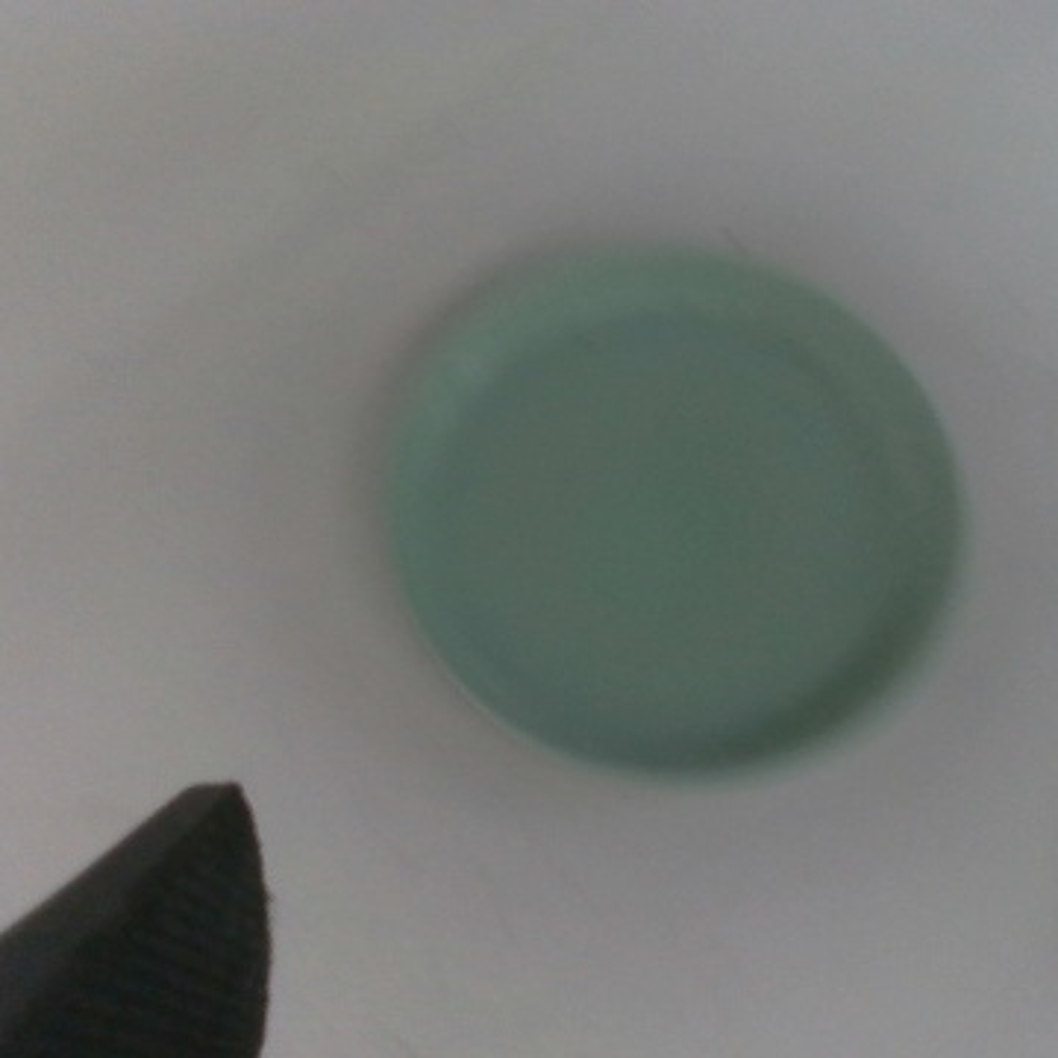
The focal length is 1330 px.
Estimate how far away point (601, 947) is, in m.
0.40
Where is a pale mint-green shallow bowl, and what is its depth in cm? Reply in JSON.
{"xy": [677, 512], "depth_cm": 46.1}
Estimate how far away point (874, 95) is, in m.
0.58
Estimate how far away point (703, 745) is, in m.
0.42
